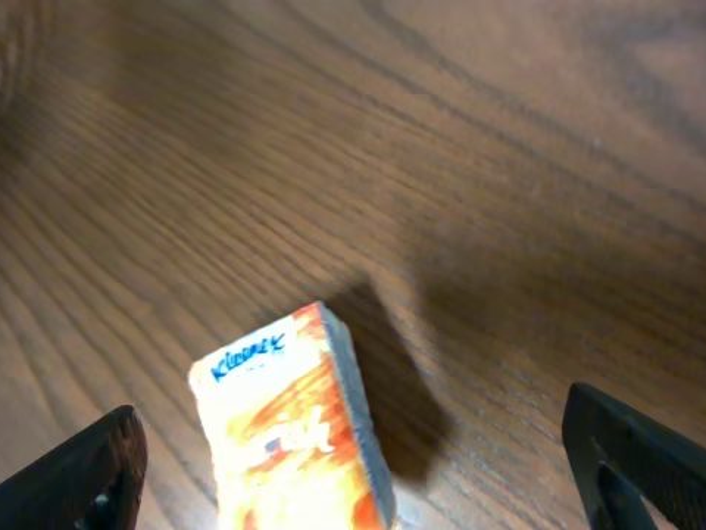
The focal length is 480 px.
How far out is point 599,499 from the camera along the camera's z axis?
8.3 cm

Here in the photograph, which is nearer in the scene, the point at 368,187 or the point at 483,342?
the point at 483,342

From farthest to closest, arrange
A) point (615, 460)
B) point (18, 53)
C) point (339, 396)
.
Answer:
1. point (18, 53)
2. point (339, 396)
3. point (615, 460)

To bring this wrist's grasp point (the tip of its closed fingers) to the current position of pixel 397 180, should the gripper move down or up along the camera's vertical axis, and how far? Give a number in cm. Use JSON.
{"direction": "up", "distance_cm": 6.8}

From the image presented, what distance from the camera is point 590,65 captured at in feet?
0.571

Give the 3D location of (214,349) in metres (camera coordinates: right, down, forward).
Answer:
(-0.058, 0.035, 0.197)

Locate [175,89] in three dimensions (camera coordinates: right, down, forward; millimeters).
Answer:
(-88, -88, 234)

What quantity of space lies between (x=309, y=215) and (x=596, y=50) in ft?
0.404

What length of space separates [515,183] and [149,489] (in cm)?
14.8

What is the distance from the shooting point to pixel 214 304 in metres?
0.202

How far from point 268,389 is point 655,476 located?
0.352 feet

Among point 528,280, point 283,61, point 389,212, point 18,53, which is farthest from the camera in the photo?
point 18,53

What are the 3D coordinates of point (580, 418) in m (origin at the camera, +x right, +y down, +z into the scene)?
(0.038, 0.026, 0.081)

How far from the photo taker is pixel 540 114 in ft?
0.577

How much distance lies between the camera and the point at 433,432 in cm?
16.5

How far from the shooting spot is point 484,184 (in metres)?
0.177

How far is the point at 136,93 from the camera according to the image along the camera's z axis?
0.242m

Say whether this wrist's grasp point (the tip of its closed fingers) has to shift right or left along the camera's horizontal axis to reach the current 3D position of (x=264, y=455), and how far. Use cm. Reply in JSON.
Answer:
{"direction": "left", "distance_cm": 2.3}

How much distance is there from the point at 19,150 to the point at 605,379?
30.6 centimetres

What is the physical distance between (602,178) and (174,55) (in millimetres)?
207

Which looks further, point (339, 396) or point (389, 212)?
point (389, 212)

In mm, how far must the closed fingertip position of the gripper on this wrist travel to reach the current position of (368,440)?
54

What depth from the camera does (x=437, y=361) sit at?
0.555ft

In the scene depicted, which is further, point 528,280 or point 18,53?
point 18,53

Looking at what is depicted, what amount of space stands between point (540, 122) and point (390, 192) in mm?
60

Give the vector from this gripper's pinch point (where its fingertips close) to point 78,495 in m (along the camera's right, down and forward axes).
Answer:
(-0.036, -0.002, -0.029)

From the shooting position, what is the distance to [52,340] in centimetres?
22.6
